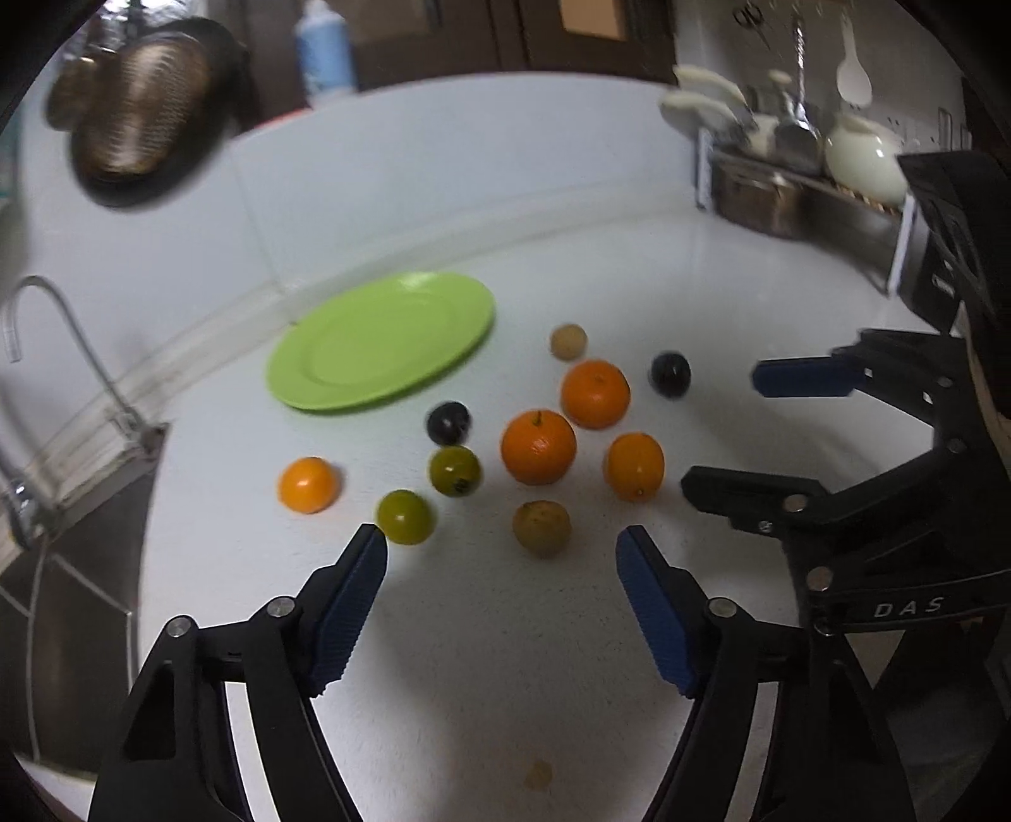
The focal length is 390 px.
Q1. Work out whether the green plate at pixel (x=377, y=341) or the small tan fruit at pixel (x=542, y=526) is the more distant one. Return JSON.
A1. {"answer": "green plate"}

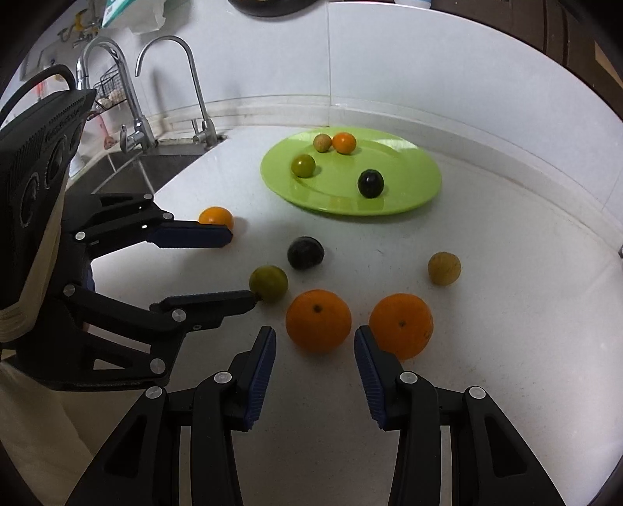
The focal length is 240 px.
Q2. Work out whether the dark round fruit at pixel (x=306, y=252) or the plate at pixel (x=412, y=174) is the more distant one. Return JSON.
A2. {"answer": "plate"}

